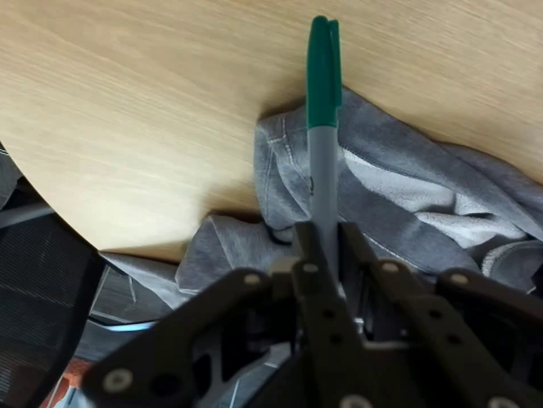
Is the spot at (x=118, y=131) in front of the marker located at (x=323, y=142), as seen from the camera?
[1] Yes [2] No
[2] No
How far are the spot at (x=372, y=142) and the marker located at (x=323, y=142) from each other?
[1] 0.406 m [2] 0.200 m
[2] 0.200 m
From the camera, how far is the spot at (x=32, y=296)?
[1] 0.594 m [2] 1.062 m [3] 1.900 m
[2] 1.062 m
